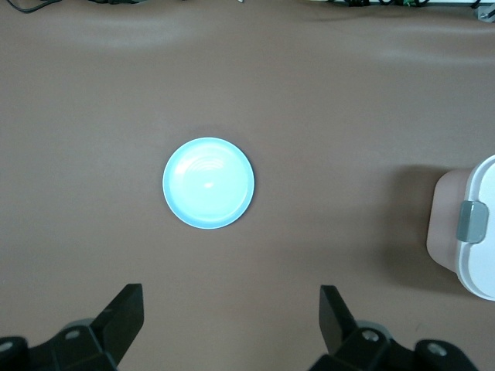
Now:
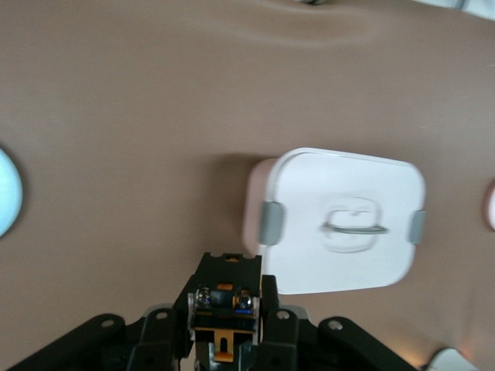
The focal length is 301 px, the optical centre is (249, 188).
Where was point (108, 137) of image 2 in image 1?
[314, 149]
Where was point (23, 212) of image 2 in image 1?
[252, 204]
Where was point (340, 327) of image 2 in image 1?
on the gripper
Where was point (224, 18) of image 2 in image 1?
[413, 49]
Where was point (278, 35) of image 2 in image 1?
[466, 56]
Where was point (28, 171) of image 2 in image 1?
[258, 173]
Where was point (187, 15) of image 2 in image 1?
[381, 51]
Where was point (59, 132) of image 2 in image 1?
[281, 145]
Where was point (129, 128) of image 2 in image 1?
[330, 142]
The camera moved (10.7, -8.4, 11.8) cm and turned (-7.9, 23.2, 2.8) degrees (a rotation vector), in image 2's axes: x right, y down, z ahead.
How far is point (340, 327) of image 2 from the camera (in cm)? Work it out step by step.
Same point in image 1: it moves with the camera, so can't triangulate
Estimated depth ≈ 10.7 cm
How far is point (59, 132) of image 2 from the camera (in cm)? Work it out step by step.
Same point in image 1: (281, 145)
Lens distortion: small
Without the rotation = (281, 145) rotated by (7.9, -23.2, -2.8) degrees = (152, 100)
Shift in x = 152 − 59 = 93 px
Pixels from centre = 152 − 249 = -97 px
Depth = (focal length × move right − pixels from centre × move ahead) / shift = (301 × 10.7 − (-97) × 11.8) / 93 = (3220.7 − (-1144.6)) / 93 = 4365.3 / 93 = 46.9 cm
